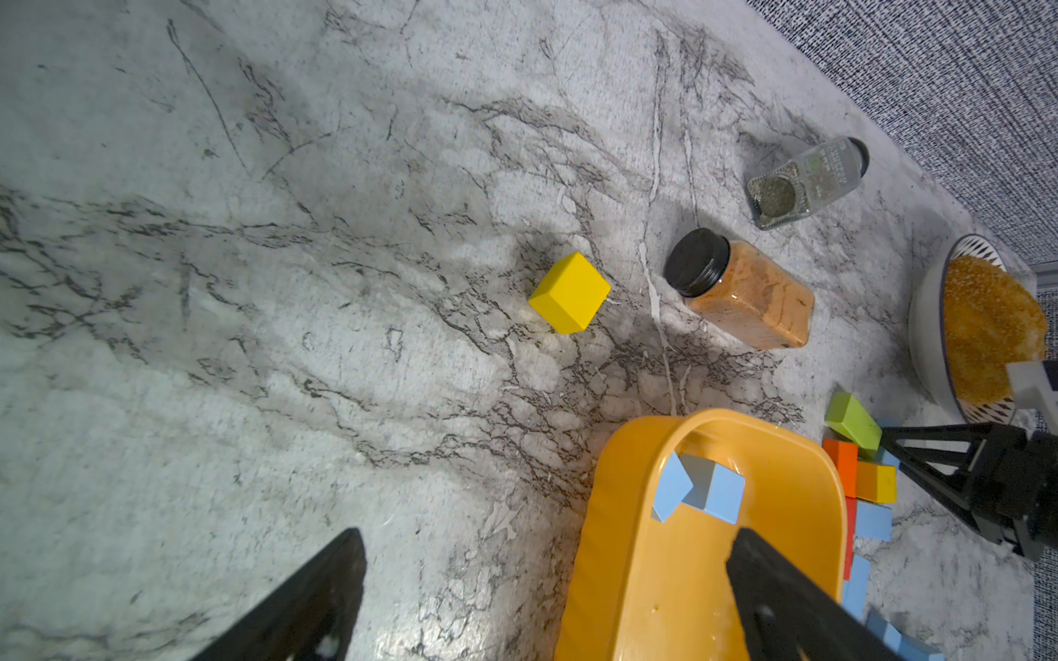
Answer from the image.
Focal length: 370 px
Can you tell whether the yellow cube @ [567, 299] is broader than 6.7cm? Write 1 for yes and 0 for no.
0
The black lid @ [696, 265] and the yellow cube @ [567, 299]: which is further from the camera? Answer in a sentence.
Out of the black lid @ [696, 265] and the yellow cube @ [567, 299], the one further from the camera is the black lid.
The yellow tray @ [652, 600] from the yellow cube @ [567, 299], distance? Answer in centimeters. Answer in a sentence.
Between the yellow tray @ [652, 600] and the yellow cube @ [567, 299], the distance is 19.2cm.
